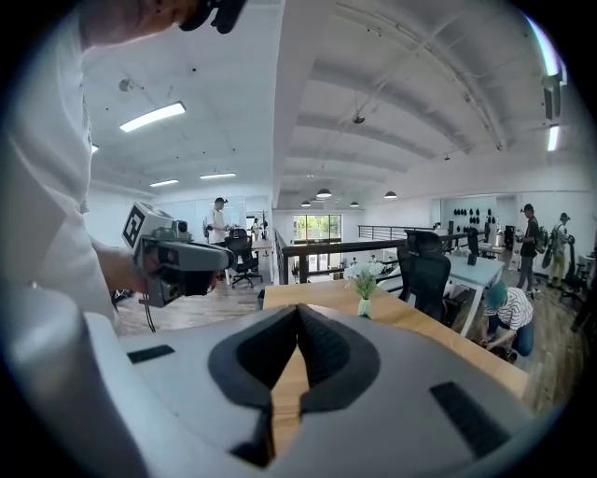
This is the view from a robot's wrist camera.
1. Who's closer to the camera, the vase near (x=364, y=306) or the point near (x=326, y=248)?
The vase
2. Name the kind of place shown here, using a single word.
Office
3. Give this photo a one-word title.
Workspace
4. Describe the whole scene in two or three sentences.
A fisheye view looks past a pair of grey and black gripper jaws toward a wooden table with a small vase of pale flowers. A person in white stands close by on the left with a similar gripper device, and several other people are standing or crouching around the bright, white-walled room. Black office chairs, a light-topped desk, a dark railing and ceiling lights are also visible.
